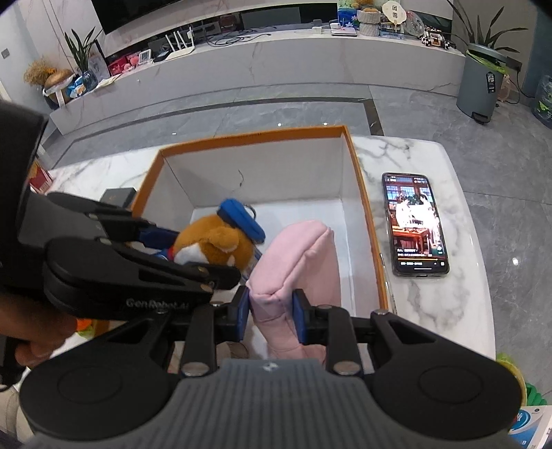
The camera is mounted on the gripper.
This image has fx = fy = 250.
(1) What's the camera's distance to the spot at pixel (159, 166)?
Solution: 27.7cm, roughly.
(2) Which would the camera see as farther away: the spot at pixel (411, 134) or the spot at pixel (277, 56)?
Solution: The spot at pixel (277, 56) is deeper.
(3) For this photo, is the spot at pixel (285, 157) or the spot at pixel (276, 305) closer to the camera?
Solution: The spot at pixel (276, 305) is the nearer one.
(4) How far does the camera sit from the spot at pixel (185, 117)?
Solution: Its depth is about 140.6cm.
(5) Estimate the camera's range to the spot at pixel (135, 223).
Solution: Its depth is about 17.4cm.
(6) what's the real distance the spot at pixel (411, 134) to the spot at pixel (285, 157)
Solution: Roughly 103.0cm in a straight line.
